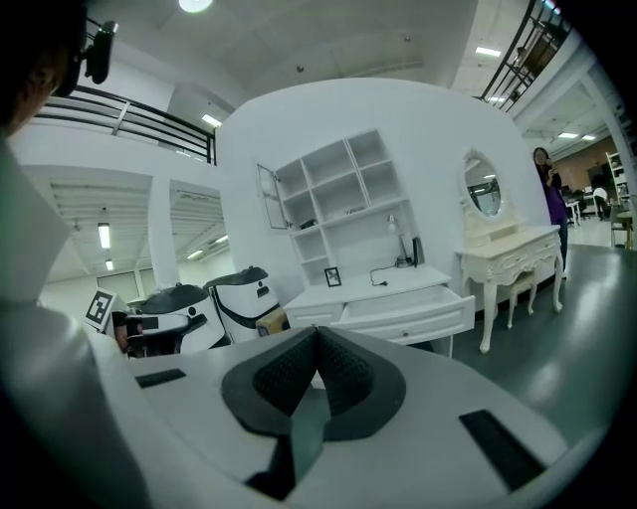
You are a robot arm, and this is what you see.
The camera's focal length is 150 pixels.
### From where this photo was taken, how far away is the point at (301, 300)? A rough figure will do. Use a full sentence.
The z-distance from the camera to the point at (301, 300) is 1.0 metres.

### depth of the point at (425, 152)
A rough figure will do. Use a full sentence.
In camera coordinates, the point at (425, 152) has a depth of 1.0 metres.

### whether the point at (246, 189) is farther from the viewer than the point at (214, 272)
No

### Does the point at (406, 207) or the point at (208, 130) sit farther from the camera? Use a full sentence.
Of the point at (406, 207) and the point at (208, 130), the one sitting further away is the point at (208, 130).

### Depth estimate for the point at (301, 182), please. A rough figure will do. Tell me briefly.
The scene depth at the point at (301, 182) is 1.4 metres.

